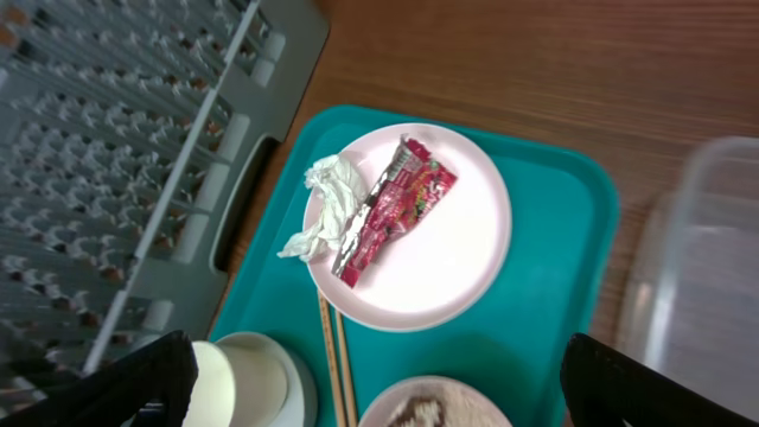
you're the gripper. is the plate @ 428,276 less than 20 centimeters from your fingertips?
Answer: Nope.
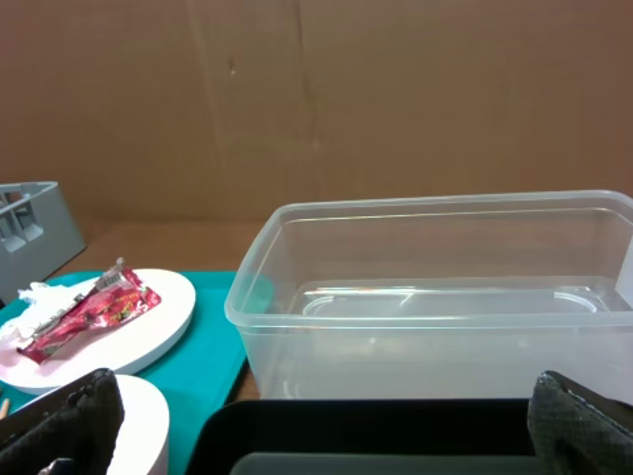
you're the gripper. is the plate @ 79,356 less than 92 centimeters from your fingertips?
Answer: Yep.
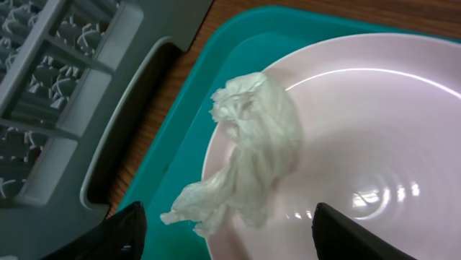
you're the gripper. is the plate @ 372,84 less than 23 centimeters from your fingertips?
Answer: Yep.
